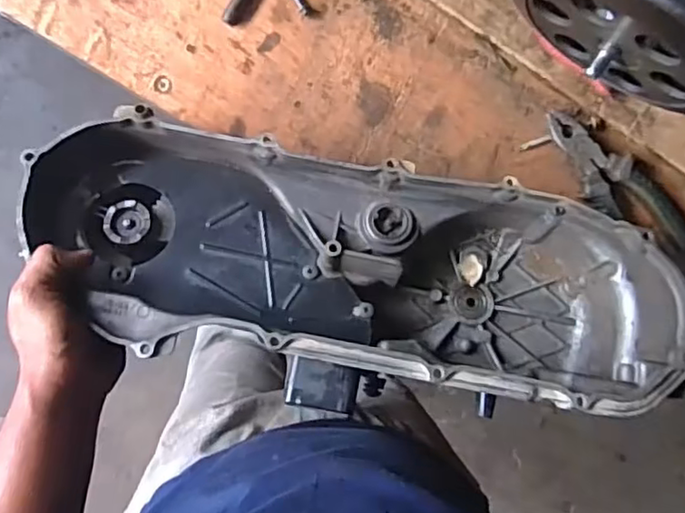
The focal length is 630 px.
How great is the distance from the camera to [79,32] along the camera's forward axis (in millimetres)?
503

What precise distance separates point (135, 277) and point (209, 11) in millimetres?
225

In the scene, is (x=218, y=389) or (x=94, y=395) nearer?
(x=94, y=395)

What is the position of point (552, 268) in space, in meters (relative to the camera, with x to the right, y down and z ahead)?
(0.180, 0.010, 0.541)

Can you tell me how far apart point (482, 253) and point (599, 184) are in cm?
11.3

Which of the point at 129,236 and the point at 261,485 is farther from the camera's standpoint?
the point at 129,236

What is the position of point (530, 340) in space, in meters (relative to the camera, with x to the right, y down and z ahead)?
(0.158, 0.070, 0.534)

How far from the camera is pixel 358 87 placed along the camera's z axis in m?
0.53

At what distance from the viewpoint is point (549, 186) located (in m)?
0.55

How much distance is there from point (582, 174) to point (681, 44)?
0.996 feet

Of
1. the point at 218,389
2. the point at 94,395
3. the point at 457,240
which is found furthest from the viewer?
the point at 218,389

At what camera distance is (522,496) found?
1390mm

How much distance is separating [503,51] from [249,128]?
22.5cm

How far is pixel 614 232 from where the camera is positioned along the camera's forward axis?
0.48 m

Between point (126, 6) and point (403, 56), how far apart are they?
0.754 feet

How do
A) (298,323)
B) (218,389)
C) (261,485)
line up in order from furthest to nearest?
(218,389) → (298,323) → (261,485)

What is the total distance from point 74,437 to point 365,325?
0.22 meters

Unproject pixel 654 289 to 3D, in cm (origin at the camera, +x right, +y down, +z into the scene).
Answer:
(23.5, 2.4, 47.8)

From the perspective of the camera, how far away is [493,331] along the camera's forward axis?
0.53 meters

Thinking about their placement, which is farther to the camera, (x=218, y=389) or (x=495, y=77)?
(x=218, y=389)

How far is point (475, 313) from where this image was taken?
0.53 m

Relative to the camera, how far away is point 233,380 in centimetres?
71.4

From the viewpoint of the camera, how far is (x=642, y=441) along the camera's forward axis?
1328 millimetres
